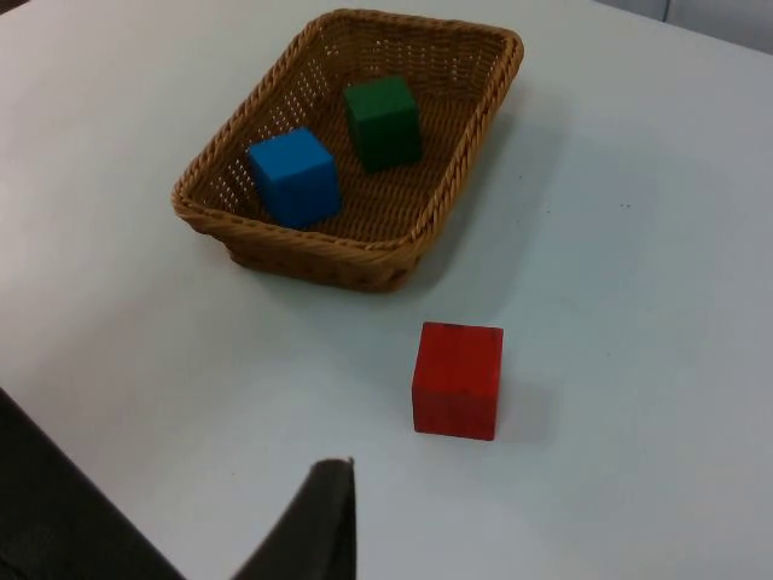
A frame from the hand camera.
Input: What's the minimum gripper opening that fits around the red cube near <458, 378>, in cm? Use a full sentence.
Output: A grasp on the red cube near <458, 378> requires a jaw opening of about 4.9 cm.
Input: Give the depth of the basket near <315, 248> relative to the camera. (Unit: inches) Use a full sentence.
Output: From the lens, the basket near <315, 248> is about 18.8 in away.
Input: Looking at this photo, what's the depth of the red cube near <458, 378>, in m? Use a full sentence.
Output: In camera coordinates, the red cube near <458, 378> has a depth of 0.421 m.
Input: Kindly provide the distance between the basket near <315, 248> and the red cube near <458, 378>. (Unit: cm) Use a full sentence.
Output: The red cube near <458, 378> lies at a distance from the basket near <315, 248> of about 13.0 cm.
